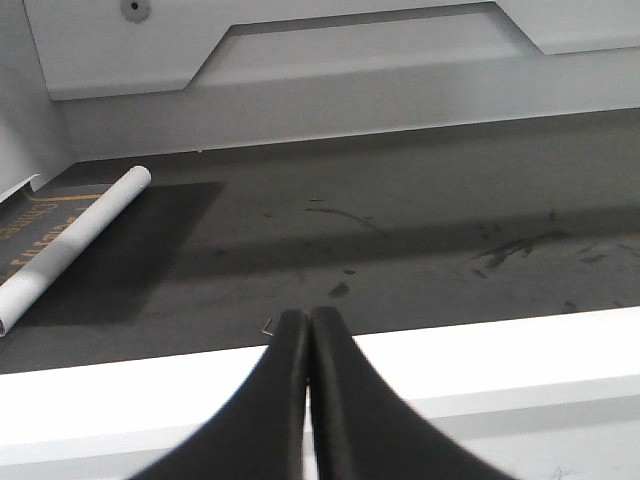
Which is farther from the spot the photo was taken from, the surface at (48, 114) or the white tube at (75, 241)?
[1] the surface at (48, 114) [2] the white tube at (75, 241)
[1] the surface at (48, 114)

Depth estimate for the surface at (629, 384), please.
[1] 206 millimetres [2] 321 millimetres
[2] 321 millimetres

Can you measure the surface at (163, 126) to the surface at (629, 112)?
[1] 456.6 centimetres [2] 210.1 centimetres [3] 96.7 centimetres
[3] 96.7 centimetres

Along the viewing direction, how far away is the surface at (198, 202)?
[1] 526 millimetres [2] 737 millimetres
[2] 737 millimetres

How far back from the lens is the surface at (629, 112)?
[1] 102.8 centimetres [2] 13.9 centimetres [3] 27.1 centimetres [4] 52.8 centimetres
[1] 102.8 centimetres

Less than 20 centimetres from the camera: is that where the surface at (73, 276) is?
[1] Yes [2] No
[2] No

